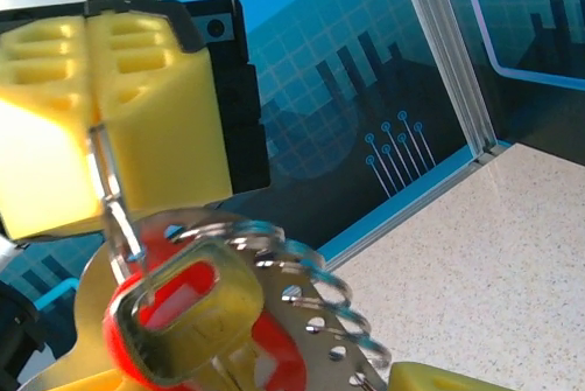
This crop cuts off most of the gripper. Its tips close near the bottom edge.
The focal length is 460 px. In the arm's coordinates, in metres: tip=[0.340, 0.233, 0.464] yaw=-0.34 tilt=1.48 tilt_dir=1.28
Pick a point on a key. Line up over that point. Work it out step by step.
Key: pixel (199, 344)
Spot straight below the gripper: (274, 384)
Error right in the picture ≈ -0.002 m
Error up in the picture ≈ -0.006 m (measured in the arm's xy plane; from this camera angle, the point appears above the landing spot)
Picture right, in the arm's axes = (cos(yaw), sin(yaw)) = (cos(-0.34), sin(-0.34)) = (0.943, -0.333)
Picture up, in the arm's axes = (-sin(yaw), cos(yaw)) = (0.333, 0.943)
Move = error right × picture right + error up × picture up = -0.002 × (0.943, -0.333) + (-0.006) × (0.333, 0.943) = (-0.004, -0.005) m
Target = tip + move = (0.340, 0.233) + (-0.004, -0.005) = (0.336, 0.228) m
Distance to move = √((-0.004)² + (-0.005)²) = 0.006 m
Lined up to begin with (within 0.02 m)? 0.006 < 0.02, so yes
